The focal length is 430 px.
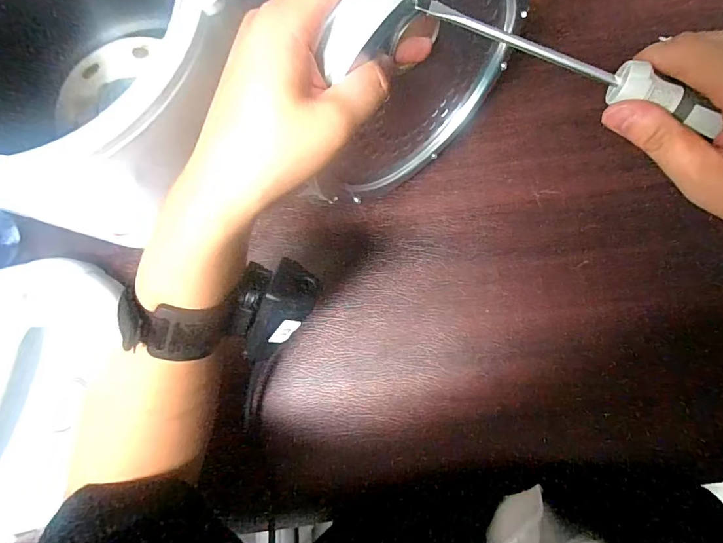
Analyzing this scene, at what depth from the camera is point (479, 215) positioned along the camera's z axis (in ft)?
1.201

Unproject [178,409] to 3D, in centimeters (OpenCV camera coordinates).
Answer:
(-10.7, 8.2, 27.7)

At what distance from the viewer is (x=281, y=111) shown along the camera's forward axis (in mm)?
189

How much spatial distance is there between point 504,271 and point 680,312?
0.134m

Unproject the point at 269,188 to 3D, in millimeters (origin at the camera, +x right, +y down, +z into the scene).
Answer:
(-41, -39, 203)

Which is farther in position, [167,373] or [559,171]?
[559,171]

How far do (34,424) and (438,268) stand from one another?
1.174ft

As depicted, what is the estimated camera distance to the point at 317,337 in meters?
0.374

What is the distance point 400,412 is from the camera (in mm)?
349

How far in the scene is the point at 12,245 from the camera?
0.426 m

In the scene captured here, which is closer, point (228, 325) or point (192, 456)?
point (228, 325)

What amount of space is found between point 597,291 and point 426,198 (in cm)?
16.5

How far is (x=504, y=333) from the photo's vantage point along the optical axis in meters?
0.349

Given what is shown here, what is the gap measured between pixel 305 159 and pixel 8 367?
1.118ft

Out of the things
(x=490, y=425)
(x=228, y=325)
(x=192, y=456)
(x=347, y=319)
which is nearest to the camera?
(x=228, y=325)

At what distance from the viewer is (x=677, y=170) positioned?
0.173 meters

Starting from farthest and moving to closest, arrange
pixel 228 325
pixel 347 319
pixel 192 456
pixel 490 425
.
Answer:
1. pixel 347 319
2. pixel 490 425
3. pixel 192 456
4. pixel 228 325

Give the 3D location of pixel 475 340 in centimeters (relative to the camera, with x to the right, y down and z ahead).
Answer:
(9.6, 5.7, 35.2)

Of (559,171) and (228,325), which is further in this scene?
(559,171)

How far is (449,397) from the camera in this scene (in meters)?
0.347

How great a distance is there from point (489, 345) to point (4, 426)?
38.8 cm

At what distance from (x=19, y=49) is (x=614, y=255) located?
48.5cm

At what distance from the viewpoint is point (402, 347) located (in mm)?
361
